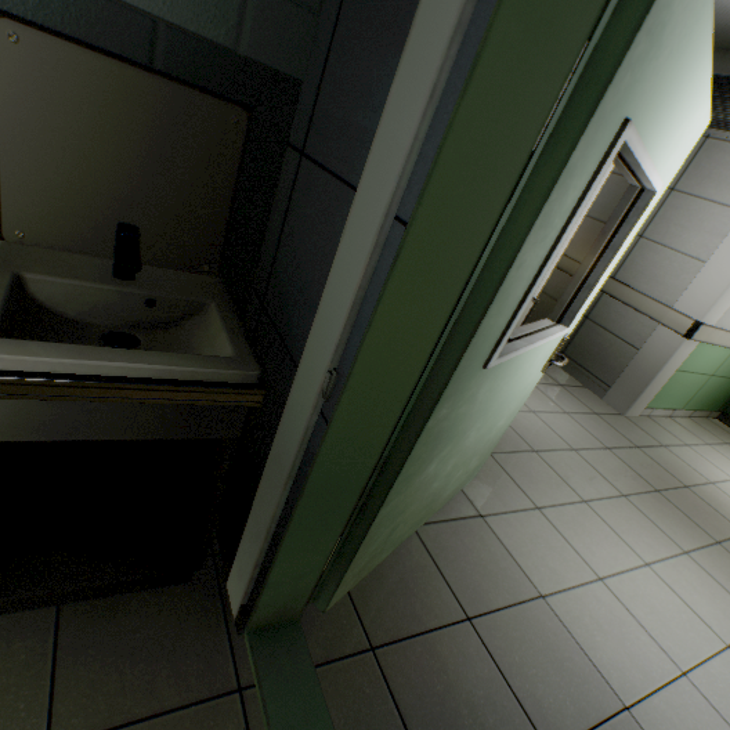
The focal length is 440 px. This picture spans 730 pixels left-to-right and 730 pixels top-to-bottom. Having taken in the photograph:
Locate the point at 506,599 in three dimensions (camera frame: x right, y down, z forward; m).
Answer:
(0.67, 1.11, 2.03)

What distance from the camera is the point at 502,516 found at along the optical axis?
8.40ft

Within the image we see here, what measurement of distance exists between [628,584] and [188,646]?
2.33m

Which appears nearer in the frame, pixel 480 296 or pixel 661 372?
pixel 480 296

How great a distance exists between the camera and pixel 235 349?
1149 millimetres

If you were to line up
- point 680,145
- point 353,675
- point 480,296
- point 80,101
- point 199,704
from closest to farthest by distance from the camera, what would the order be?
point 480,296
point 80,101
point 199,704
point 353,675
point 680,145

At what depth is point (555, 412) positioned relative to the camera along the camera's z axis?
13.8ft

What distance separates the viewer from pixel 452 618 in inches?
72.3

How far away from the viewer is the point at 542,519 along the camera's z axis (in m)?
2.68

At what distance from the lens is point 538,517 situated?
268 centimetres

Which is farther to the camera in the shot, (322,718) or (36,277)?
(322,718)

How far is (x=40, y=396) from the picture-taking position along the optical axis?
87 cm

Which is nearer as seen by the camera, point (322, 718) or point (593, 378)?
point (322, 718)

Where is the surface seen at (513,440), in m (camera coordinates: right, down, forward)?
(1.15, 0.59, 3.42)

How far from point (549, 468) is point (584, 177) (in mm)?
2642

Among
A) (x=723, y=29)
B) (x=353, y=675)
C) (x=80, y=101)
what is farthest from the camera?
(x=723, y=29)

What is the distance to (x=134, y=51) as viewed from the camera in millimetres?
1160

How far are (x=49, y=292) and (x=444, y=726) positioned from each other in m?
1.82

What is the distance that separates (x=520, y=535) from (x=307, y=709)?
5.13 feet

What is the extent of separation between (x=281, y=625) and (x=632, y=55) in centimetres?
182

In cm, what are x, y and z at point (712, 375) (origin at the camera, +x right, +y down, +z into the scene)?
(403, 14, 522)

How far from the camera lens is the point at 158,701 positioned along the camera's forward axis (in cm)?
123

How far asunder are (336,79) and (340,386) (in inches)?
30.9
